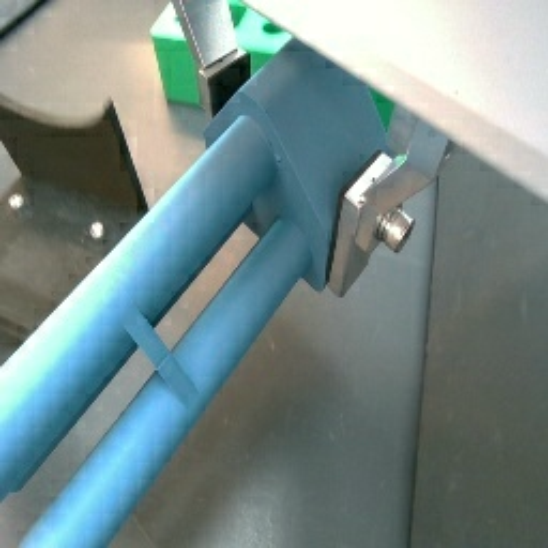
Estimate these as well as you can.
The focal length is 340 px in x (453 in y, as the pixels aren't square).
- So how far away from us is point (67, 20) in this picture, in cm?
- 41.1 cm
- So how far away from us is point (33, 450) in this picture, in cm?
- 9.1 cm
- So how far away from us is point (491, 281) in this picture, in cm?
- 18.2 cm
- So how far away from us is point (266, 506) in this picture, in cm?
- 16.8 cm
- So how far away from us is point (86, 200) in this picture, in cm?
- 25.9 cm
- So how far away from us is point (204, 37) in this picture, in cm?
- 14.1 cm
